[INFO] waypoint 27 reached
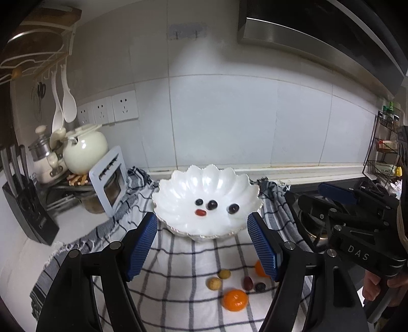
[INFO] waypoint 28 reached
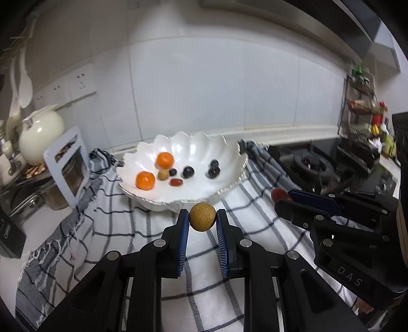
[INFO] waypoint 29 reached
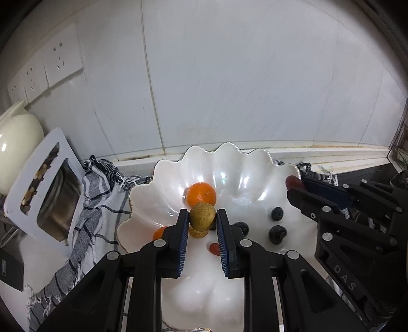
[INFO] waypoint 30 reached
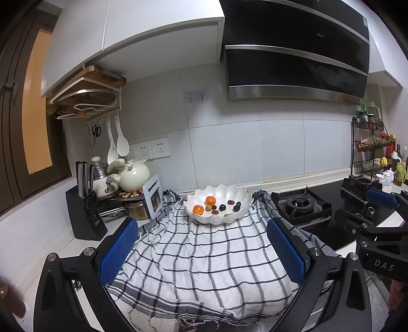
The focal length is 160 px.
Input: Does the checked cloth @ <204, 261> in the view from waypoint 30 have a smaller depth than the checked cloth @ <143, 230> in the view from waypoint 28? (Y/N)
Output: N
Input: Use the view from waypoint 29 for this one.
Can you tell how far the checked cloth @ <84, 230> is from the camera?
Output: approx. 20.1 centimetres
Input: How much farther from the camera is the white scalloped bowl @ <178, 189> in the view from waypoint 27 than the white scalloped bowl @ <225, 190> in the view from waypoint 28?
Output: 23.2 centimetres
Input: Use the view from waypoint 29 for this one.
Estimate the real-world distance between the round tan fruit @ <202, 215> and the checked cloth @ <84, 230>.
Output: approx. 23.2 centimetres
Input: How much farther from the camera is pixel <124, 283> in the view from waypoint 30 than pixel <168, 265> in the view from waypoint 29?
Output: 23.6 centimetres
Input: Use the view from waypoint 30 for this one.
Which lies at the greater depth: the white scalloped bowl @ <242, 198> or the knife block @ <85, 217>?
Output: the white scalloped bowl
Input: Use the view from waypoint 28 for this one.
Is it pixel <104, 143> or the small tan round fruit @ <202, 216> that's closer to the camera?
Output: the small tan round fruit @ <202, 216>
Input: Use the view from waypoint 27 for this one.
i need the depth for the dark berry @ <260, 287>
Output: approx. 22.6 centimetres
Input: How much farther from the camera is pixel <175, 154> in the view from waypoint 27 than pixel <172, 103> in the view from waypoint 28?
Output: 10.3 centimetres
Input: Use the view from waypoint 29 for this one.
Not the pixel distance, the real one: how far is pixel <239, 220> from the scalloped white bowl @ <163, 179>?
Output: approx. 13.6 centimetres
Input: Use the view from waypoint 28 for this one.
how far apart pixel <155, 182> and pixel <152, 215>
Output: approx. 9.4 centimetres
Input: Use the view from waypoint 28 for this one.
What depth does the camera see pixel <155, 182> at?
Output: approx. 35.6 centimetres
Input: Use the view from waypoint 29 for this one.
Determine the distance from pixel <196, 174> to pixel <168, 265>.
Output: approx. 20.1 centimetres
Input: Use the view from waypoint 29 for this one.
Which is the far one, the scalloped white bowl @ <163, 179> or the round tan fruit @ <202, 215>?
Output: the scalloped white bowl
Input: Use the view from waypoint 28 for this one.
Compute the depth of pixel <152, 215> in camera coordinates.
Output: approx. 28.6 centimetres
